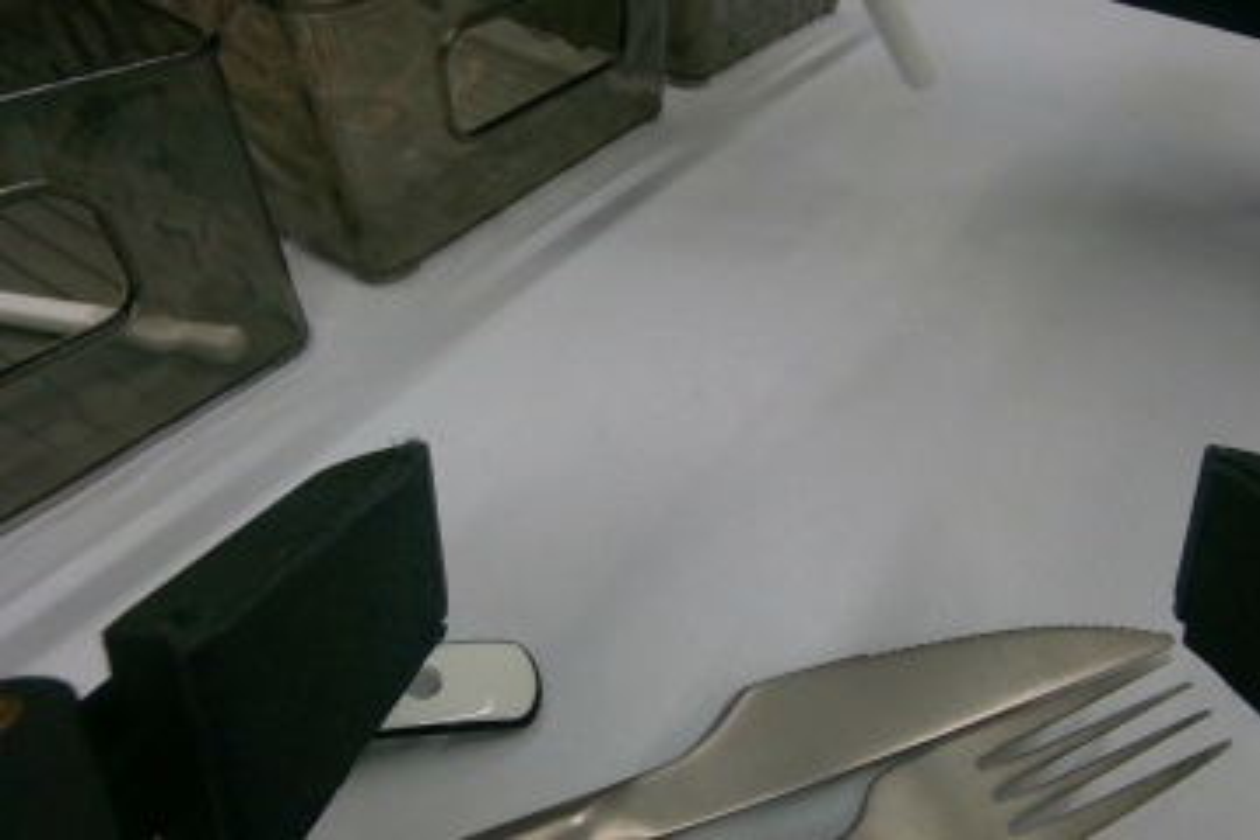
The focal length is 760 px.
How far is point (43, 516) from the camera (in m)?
0.158
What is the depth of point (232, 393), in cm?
18.5
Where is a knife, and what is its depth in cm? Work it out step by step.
Position in the image: (810, 726)
Edge pixels: (798, 673), (833, 776)
Apparent size = √((833 - 798)² + (776 - 673)²) = 109 px
True size ≈ 2.0 cm
Depth = focal length × true size / apparent size = 760 × 2.0 / 109 = 13.9 cm
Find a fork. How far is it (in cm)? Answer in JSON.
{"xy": [967, 792], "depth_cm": 13.9}
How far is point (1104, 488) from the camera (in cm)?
19.8
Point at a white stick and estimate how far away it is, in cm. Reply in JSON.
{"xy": [915, 57], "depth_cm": 38.5}
